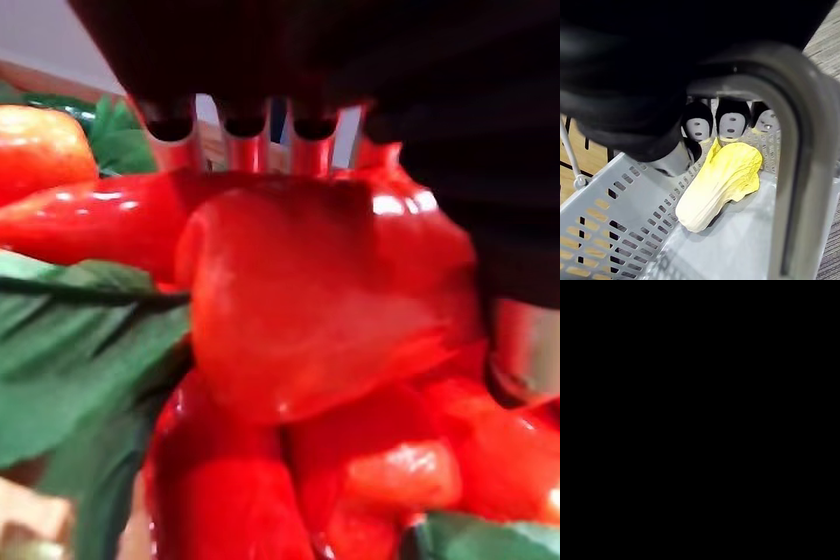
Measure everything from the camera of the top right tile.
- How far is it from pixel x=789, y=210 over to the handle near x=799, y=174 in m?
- ~0.015 m
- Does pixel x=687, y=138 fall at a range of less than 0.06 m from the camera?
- No
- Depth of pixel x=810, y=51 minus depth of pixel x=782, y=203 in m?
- ~0.753 m
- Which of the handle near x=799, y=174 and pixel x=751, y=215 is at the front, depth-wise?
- The handle near x=799, y=174
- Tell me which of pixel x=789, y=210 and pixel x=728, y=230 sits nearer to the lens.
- Pixel x=789, y=210
